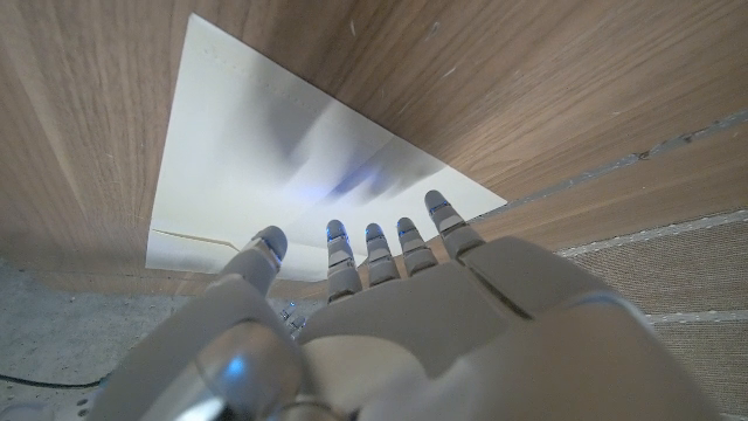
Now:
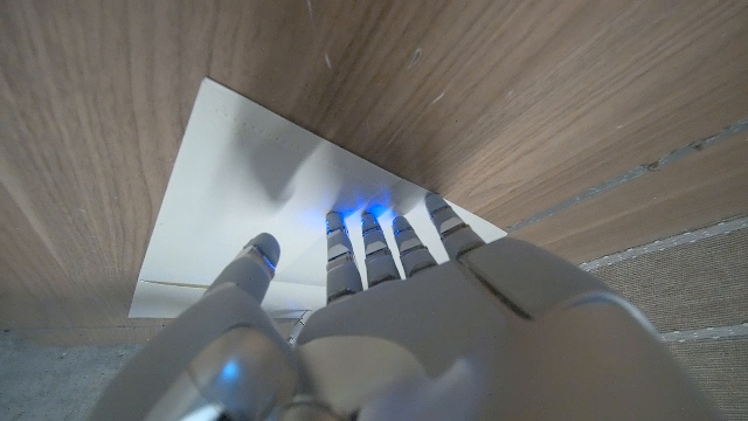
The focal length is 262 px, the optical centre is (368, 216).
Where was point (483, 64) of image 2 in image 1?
[494, 42]
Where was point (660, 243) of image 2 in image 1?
[646, 234]
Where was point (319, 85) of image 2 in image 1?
[342, 51]
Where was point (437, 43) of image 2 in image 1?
[454, 19]
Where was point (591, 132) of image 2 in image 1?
[589, 117]
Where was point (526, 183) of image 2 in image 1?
[524, 162]
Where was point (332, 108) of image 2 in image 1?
[352, 73]
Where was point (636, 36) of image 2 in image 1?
[637, 27]
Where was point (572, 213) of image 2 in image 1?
[565, 196]
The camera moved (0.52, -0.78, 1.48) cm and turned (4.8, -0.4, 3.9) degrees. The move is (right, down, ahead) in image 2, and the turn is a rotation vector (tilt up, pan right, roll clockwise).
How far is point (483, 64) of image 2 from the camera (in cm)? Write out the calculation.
Match in image 1: (494, 42)
Lens distortion: small, but non-square pixels can throw off triangulation
Estimated depth ≈ 11.1 cm
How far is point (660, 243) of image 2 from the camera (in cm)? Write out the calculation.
Match in image 1: (646, 234)
Lens distortion: small
Without the rotation = (646, 234) rotated by (-4.8, 0.4, -3.9) degrees = (653, 237)
Shift in x = 653 − 660 = -7 px, too small to triangulate
Estimated depth ≈ 36.8 cm
